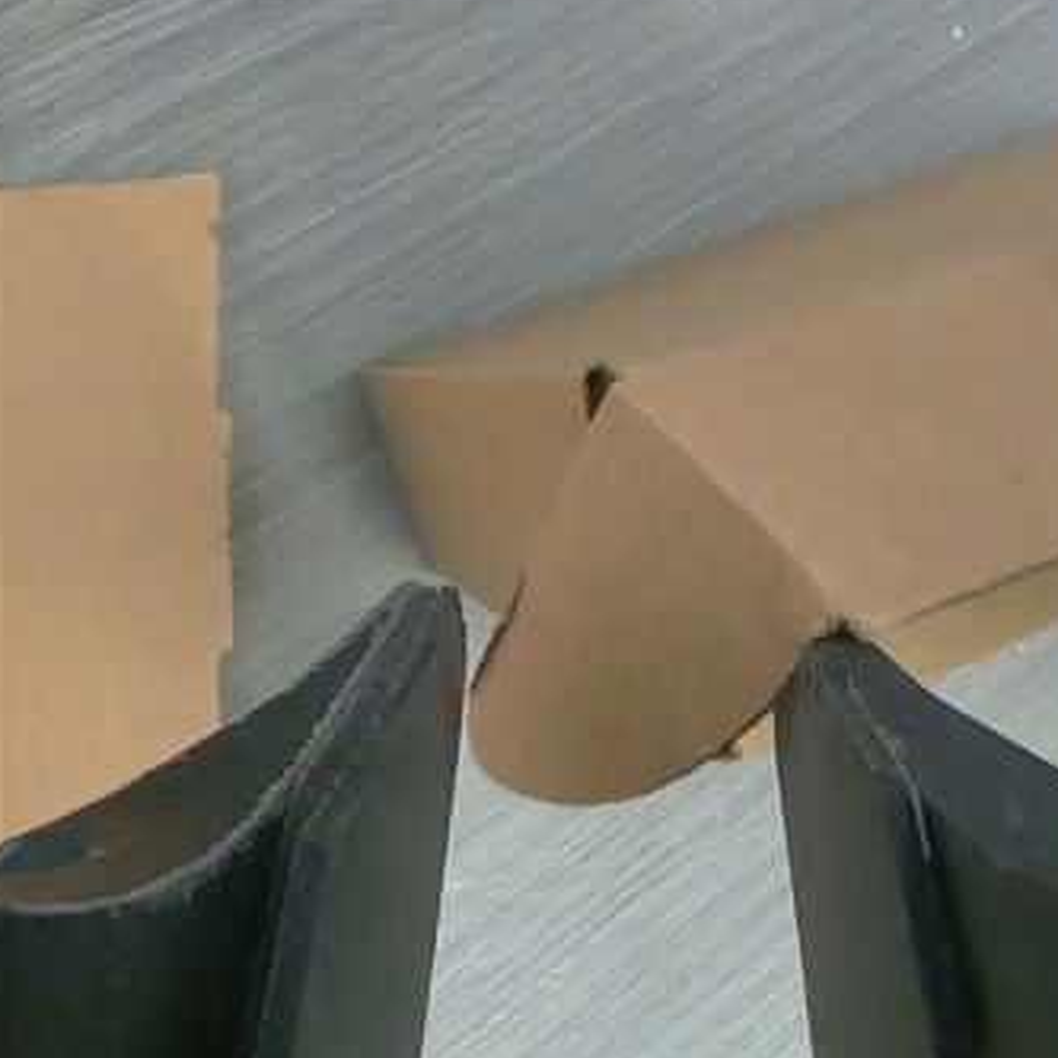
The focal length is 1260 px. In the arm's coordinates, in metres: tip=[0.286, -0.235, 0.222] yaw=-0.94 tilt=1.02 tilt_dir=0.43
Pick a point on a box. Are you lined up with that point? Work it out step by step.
Box: pixel (919, 419)
Spot straight below the gripper: (561, 618)
Offset right in the image ≈ 0.036 m
Offset up in the image ≈ 0.024 m
Image right, in the arm's axes = (cos(yaw), sin(yaw)) = (cos(-0.94), sin(-0.94)) = (0.590, -0.808)
Image up, in the arm's axes = (-sin(yaw), cos(yaw)) = (0.808, 0.590)
Move = offset right × image right + offset up × image up = 0.036 × (0.590, -0.808) + 0.024 × (0.808, 0.590) = (0.041, -0.015) m
Target = tip + move = (0.286, -0.235) + (0.041, -0.015) = (0.327, -0.250) m
Length of the move = √(0.041² + (-0.015)²) = 0.044 m
Lined up (within 0.02 m)? 0.044 ≥ 0.02, so no
